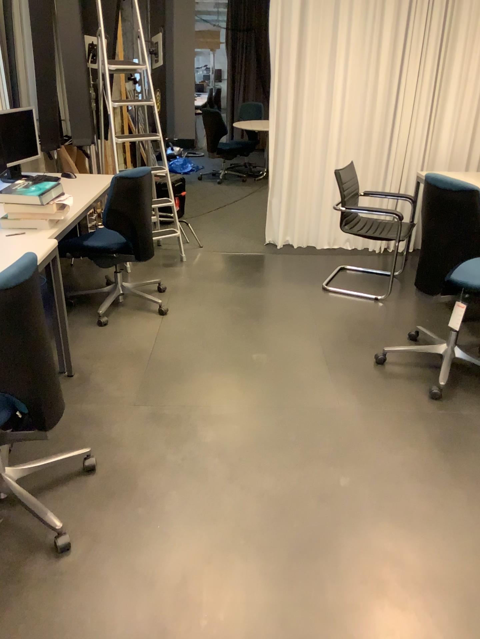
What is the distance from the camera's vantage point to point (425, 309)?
11.4 feet

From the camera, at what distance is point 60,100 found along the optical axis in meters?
3.76

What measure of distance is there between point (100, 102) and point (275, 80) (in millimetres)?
1372

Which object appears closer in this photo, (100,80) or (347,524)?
(347,524)

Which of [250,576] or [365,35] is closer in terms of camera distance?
[250,576]

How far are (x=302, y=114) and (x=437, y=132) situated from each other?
111cm

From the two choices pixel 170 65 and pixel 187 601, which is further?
pixel 170 65

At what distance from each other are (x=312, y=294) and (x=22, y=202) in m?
2.02

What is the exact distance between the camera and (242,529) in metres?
1.84

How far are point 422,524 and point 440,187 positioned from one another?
146cm

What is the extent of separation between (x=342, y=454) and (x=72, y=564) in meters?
1.12

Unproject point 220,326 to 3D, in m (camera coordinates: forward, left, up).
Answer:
(3.30, 0.12, -0.09)

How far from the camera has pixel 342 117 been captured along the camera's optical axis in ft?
14.1

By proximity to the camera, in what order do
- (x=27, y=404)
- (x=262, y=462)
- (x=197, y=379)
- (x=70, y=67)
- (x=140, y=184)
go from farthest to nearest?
(x=70, y=67) → (x=140, y=184) → (x=197, y=379) → (x=262, y=462) → (x=27, y=404)

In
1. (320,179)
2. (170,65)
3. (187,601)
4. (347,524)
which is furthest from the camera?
(320,179)

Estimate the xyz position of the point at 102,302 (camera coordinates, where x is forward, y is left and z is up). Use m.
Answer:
(3.38, 0.87, 0.07)

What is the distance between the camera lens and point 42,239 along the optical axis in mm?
2346

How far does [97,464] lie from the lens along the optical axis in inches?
83.9

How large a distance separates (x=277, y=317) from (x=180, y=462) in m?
1.49

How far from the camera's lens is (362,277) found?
411 cm

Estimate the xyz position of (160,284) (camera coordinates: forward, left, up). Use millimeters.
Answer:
(3883, 579, 205)

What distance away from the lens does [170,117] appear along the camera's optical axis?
13.5ft

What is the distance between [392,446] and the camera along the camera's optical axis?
2.27 m
